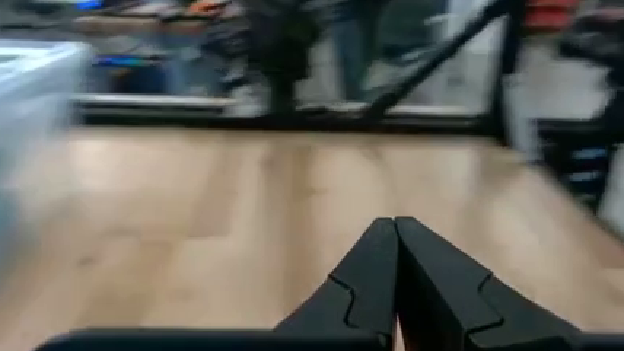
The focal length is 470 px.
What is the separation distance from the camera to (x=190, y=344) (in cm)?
3.6

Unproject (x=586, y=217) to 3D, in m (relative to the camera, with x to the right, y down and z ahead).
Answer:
(0.317, 0.049, 0.520)

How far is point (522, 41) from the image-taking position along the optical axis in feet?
2.34

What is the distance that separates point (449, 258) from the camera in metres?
0.08

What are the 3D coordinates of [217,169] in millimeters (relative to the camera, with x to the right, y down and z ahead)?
(-116, -8, 601)

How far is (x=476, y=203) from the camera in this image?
0.54 m

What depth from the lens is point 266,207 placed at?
0.52 metres

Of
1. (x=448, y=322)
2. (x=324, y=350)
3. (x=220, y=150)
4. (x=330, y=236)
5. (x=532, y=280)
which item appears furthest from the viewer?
(x=220, y=150)

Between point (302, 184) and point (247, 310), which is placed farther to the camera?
point (302, 184)

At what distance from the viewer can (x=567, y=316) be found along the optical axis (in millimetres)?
372

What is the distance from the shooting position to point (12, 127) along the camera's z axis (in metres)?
0.40

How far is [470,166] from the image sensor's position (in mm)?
644

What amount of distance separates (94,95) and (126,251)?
0.42 meters

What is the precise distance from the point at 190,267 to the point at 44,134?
0.624 feet

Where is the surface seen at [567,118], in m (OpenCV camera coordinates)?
(0.449, -0.099, 0.789)

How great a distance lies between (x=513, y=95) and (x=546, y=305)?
42.9 cm

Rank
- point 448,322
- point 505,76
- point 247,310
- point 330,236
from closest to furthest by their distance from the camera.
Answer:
point 448,322 → point 247,310 → point 330,236 → point 505,76

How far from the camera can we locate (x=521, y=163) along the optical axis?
2.151 feet

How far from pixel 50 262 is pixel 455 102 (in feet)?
2.08

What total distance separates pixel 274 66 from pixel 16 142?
0.39 m

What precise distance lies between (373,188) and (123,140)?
0.36m

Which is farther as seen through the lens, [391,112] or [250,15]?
[391,112]

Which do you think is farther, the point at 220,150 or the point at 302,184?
the point at 220,150
